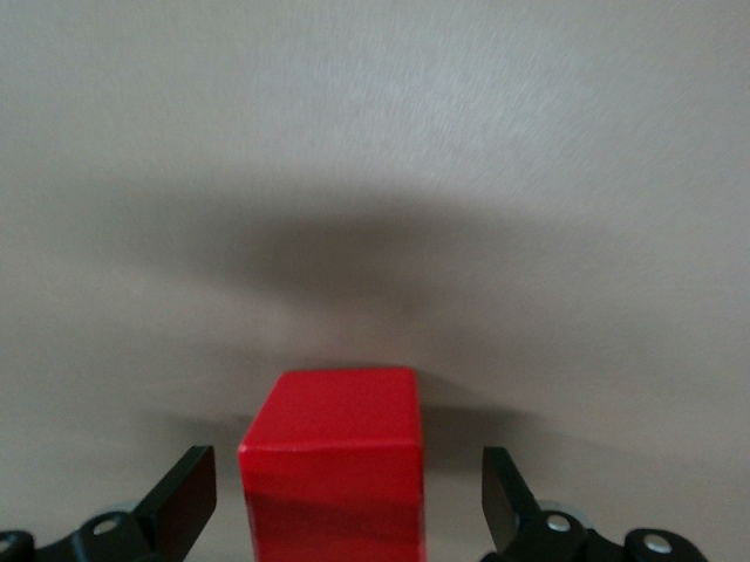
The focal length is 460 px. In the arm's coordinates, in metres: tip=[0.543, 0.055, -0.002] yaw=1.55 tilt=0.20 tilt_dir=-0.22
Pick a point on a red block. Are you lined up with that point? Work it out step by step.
Red block: pixel (332, 445)
Where the gripper would land: (350, 457)
Error right in the picture ≈ 0.000 m
Error up in the picture ≈ 0.033 m
Picture right, in the arm's axes = (cos(yaw), sin(yaw)) = (cos(1.55), sin(1.55)) = (0.021, 1.000)
Picture up, in the arm's axes = (-sin(yaw), cos(yaw)) = (-1.000, 0.021)
Move = error right × picture right + error up × picture up = 0.000 × (0.021, 1.000) + 0.033 × (-1.000, 0.021) = (-0.033, 0.001) m
Goal = tip + move = (0.543, 0.055) + (-0.033, 0.001) = (0.510, 0.056) m
Length of the move = √((-0.033)² + 0.001²) = 0.033 m
Lined up (within 0.02 m)? 0.033 ≥ 0.02, so no
